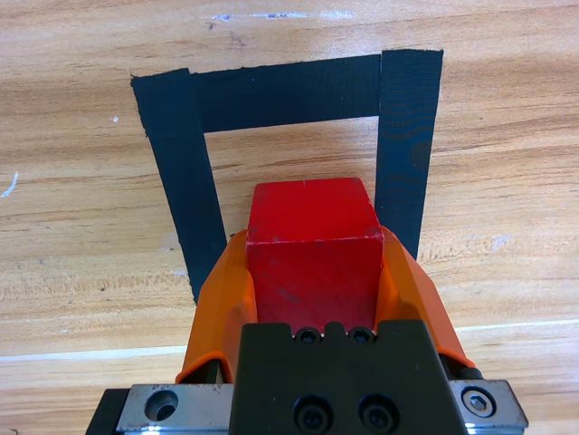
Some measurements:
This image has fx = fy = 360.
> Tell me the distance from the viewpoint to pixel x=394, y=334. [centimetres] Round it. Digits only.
8
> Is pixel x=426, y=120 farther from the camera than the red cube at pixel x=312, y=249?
yep
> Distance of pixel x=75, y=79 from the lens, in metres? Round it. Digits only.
0.12
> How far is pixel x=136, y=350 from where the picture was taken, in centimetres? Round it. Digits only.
19
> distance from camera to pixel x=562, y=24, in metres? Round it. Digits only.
0.11
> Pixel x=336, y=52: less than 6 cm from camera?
nope
